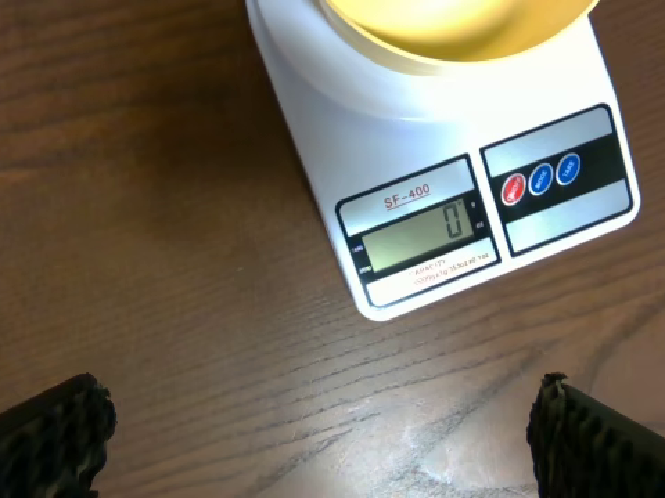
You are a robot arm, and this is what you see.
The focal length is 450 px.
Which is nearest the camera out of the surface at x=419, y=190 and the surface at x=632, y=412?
surface at x=419, y=190

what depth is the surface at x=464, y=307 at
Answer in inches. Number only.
9.2

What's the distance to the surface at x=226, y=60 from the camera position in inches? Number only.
8.8

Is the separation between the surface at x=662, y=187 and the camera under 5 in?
no

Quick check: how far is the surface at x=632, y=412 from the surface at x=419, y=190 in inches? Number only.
6.7

